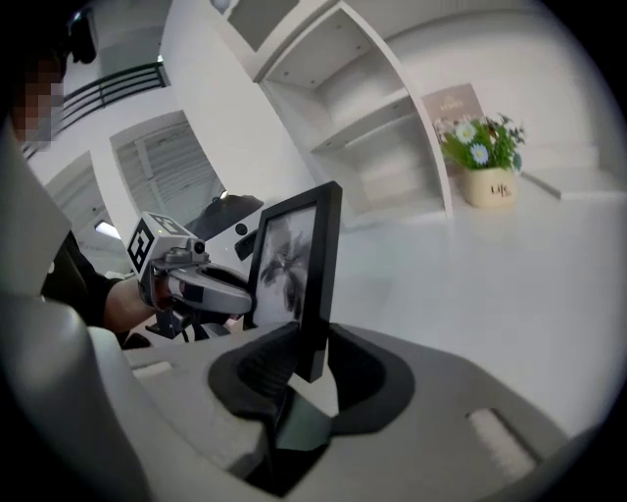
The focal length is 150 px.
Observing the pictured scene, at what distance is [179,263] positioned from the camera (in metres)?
0.145

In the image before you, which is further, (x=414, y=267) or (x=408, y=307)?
(x=414, y=267)

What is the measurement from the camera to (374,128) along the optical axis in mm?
385

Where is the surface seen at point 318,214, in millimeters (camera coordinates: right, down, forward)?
(4, -31, 122)

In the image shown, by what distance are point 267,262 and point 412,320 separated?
174mm

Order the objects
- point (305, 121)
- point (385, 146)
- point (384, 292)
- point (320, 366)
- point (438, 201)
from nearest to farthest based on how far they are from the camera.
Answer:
point (320, 366), point (384, 292), point (438, 201), point (305, 121), point (385, 146)

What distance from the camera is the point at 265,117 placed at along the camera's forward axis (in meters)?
0.565

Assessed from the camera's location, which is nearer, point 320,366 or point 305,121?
point 320,366

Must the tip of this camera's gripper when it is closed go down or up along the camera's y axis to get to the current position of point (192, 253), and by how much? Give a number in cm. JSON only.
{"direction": "up", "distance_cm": 4.9}

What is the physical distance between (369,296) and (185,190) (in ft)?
14.249

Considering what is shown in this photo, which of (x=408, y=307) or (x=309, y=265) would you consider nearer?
(x=309, y=265)

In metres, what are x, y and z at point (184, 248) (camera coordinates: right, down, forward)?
(-0.180, -0.003, 0.166)

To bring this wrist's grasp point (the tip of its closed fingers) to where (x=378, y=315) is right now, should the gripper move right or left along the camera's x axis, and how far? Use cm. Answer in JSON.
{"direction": "right", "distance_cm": 8.8}

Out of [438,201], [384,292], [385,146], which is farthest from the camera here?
[385,146]

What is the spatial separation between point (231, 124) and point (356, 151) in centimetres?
83.4

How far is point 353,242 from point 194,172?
12.178ft

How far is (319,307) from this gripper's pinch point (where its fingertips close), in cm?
1.5

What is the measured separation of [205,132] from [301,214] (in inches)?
59.50

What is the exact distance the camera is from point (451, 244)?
0.193 metres

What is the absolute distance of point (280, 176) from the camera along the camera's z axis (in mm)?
779

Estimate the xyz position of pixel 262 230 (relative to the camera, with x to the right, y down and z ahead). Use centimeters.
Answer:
(-5.9, -2.2, 16.0)

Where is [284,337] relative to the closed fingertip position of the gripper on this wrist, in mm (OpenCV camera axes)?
(-14, 7, -15)

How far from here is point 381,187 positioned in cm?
50.8

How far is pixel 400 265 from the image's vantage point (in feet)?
0.726

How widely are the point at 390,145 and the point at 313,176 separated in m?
0.304

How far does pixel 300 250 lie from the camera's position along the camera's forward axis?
5.07 inches

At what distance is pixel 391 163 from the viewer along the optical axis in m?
0.443
